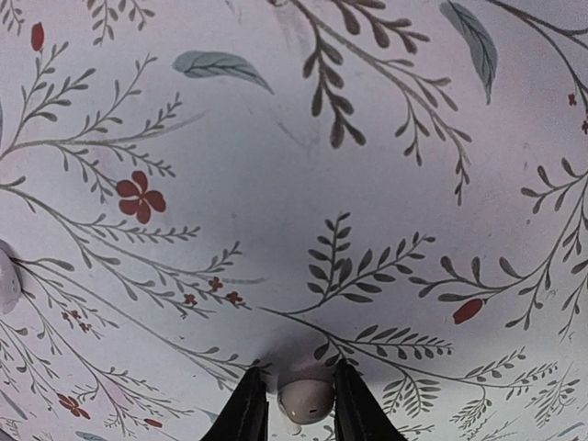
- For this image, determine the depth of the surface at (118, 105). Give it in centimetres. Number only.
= 6.8
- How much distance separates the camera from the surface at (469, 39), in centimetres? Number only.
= 6.2
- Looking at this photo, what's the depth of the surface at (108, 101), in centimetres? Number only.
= 6.8
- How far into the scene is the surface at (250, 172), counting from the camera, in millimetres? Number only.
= 73
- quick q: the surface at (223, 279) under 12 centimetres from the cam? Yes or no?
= Yes.
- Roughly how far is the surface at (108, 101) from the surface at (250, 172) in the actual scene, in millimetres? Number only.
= 43
